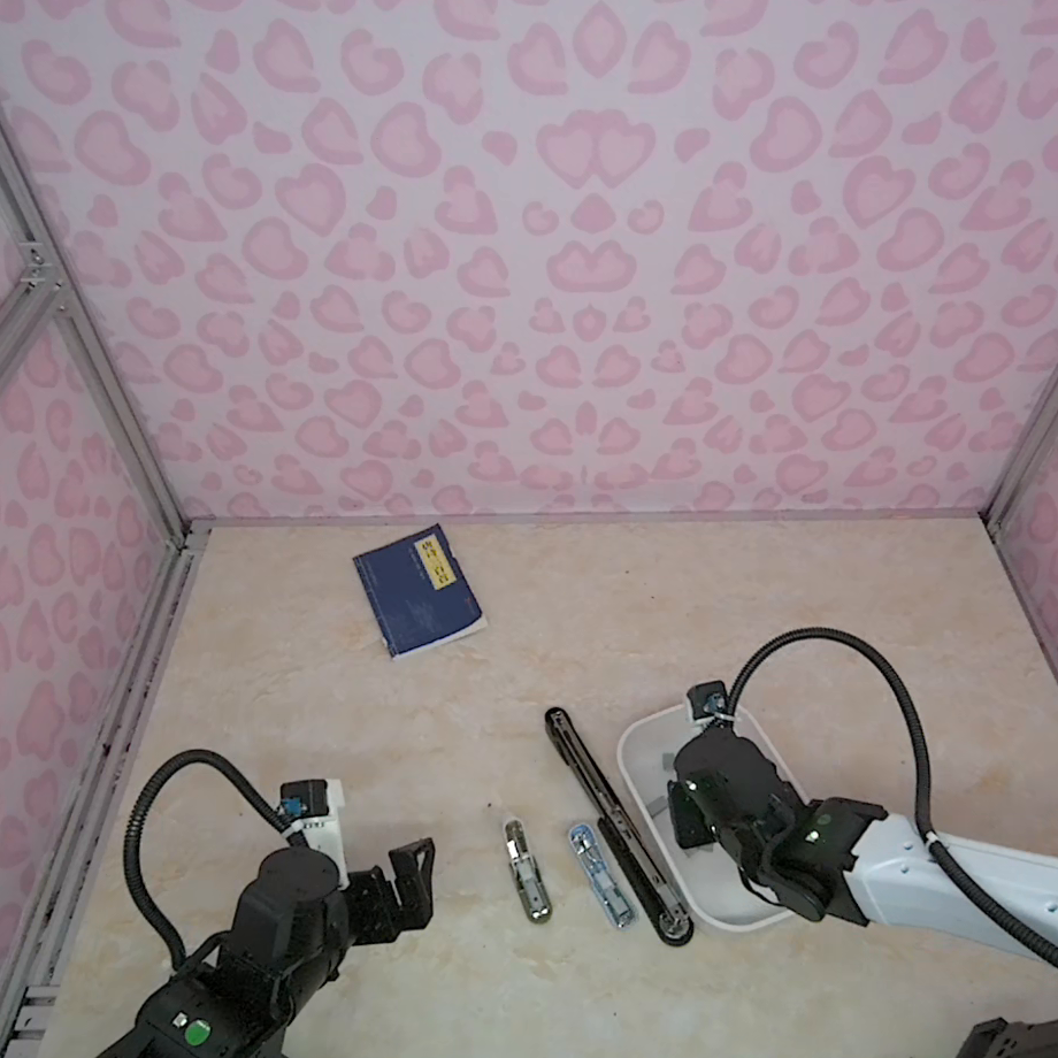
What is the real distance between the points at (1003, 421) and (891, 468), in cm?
14.8
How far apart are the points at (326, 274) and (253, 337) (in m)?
0.13
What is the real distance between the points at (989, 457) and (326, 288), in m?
0.91
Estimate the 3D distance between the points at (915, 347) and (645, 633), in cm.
48.4
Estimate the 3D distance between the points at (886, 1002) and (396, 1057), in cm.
46.9
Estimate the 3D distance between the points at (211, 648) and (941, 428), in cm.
100.6
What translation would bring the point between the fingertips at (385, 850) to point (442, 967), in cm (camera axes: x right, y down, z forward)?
4.9, 12.6, 3.6
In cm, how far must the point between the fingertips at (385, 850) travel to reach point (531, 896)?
16.7
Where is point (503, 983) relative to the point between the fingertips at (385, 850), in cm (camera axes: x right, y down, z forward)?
10.9, 13.8, 2.8
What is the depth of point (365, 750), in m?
1.01
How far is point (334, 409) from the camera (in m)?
1.13
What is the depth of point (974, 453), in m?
1.19
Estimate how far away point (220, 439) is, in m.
1.16
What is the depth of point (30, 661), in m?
0.95
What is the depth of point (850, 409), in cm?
113.5
